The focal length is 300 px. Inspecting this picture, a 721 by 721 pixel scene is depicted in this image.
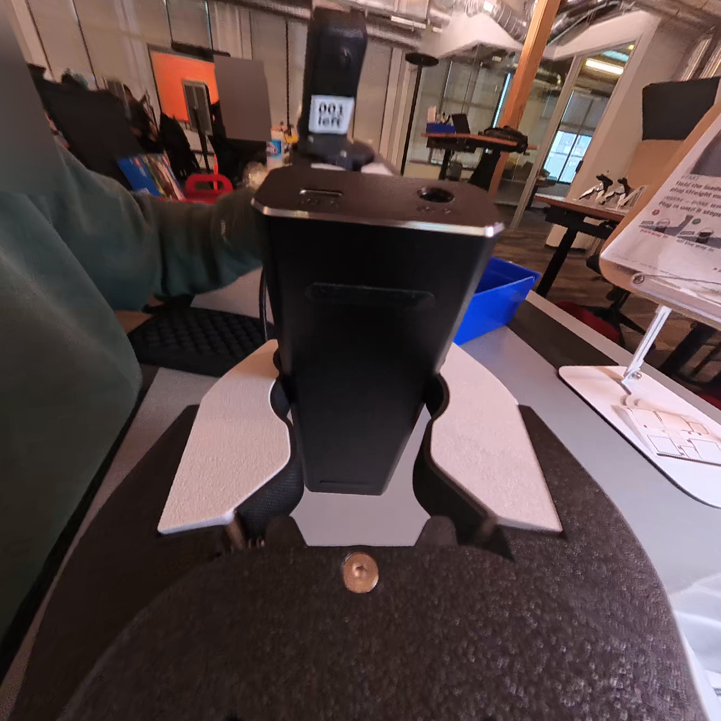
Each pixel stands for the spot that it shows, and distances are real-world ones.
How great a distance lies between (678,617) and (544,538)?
0.716 feet

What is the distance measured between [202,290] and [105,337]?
150 mm

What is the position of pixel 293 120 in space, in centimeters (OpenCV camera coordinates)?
(-110.6, -396.2, 499.1)

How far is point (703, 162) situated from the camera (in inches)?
13.12

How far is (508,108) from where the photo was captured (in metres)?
3.753

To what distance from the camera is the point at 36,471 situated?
7.80 inches

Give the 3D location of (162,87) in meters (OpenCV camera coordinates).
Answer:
(-2.593, -3.571, 3.960)

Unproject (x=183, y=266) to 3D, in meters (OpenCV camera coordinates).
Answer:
(-0.221, -0.117, 0.378)

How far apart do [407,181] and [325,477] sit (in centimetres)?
12.4

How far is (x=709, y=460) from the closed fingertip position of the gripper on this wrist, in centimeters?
46.1

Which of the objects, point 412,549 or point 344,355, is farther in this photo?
point 344,355

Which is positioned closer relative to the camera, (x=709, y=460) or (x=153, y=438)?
(x=153, y=438)

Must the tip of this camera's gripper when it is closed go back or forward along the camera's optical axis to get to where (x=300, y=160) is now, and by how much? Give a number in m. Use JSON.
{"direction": "forward", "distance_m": 0.114}

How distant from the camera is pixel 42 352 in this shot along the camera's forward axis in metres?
0.218

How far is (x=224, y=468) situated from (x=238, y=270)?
14.59 inches

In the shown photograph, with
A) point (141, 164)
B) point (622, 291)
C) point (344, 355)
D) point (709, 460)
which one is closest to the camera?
point (344, 355)

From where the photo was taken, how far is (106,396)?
0.265 meters

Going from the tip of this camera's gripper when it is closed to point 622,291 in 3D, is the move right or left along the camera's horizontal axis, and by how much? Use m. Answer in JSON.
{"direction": "right", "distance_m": 1.884}

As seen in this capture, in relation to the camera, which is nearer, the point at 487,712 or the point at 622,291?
the point at 487,712

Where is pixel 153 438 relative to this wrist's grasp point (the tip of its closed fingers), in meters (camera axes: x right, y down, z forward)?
(-0.192, 0.081, 0.137)

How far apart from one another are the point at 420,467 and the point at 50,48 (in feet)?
25.353

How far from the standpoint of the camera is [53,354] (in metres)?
0.226

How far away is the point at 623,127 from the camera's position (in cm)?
388.9

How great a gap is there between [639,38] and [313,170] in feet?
19.684

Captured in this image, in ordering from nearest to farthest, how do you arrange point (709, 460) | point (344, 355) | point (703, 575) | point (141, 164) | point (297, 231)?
point (297, 231), point (344, 355), point (703, 575), point (709, 460), point (141, 164)

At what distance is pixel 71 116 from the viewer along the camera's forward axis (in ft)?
2.663

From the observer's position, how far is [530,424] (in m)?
0.083
